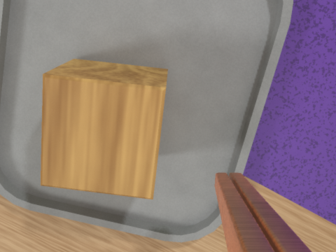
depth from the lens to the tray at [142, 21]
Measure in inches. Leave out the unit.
7.1

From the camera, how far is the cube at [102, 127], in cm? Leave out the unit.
14.6

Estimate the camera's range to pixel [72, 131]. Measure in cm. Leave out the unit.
14.7

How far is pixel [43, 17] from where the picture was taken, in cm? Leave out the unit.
18.0

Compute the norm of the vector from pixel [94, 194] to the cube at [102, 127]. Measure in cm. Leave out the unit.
7.7

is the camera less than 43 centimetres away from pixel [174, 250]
yep

